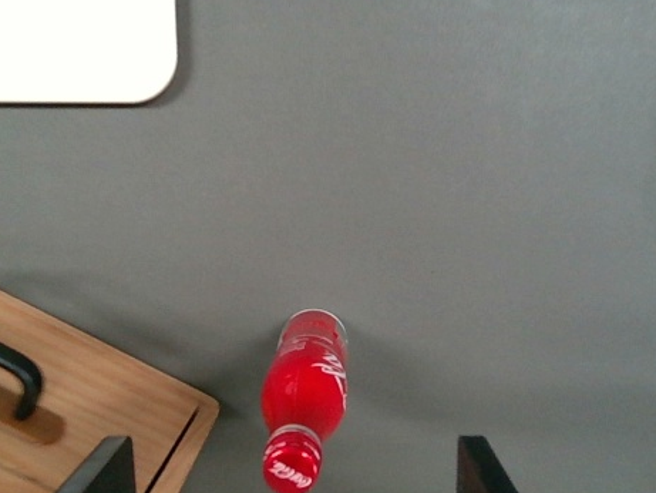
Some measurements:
The distance between the lens and point (170, 99) is 41 centimetres.
In the depth comparison of the bottle at (305, 396) and point (268, 279), the closer one is the bottle at (305, 396).
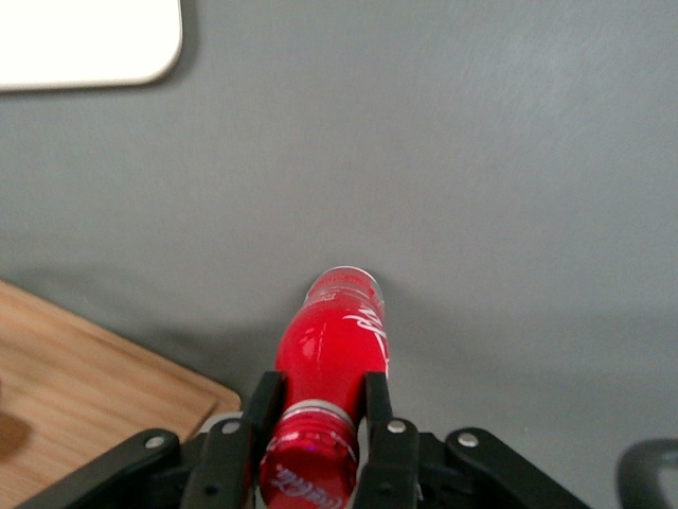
The distance between the lens and the tray at (85, 41) is 28 centimetres.
In the depth comparison of point (592, 365) and point (119, 464), the closer one is point (119, 464).
